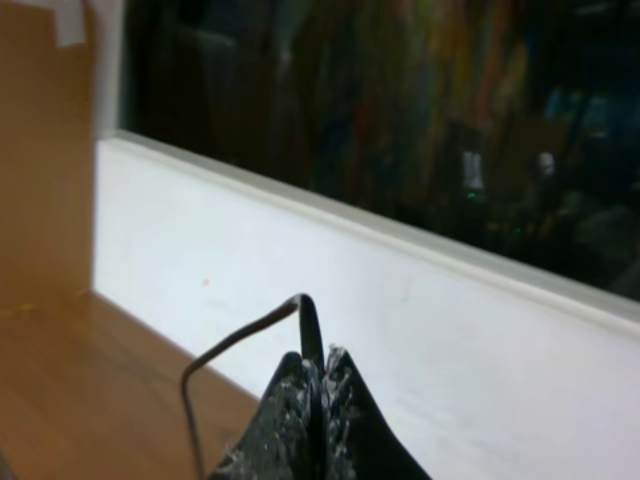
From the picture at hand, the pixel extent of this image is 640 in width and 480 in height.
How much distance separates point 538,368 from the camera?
521 millimetres

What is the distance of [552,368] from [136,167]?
0.79 metres

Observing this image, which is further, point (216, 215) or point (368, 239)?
point (216, 215)

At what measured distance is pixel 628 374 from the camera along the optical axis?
476mm

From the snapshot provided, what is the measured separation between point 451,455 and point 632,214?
0.38 m

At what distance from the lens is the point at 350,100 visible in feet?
2.11

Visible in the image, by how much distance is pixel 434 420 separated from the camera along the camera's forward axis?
23.58 inches

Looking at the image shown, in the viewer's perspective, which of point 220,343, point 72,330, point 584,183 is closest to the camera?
point 584,183

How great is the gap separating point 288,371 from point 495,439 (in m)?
0.58

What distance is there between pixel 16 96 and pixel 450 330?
0.84m

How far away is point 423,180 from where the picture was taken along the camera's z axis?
605 millimetres

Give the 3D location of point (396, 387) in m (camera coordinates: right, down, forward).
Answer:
(0.109, 0.210, 0.621)

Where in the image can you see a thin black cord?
(239, 332)

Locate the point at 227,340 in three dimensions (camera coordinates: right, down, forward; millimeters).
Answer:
(-171, 185, 792)

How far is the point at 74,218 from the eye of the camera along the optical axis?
0.92 m

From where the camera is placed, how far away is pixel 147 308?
0.91 meters

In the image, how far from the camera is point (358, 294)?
633mm

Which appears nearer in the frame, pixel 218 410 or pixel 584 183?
pixel 584 183
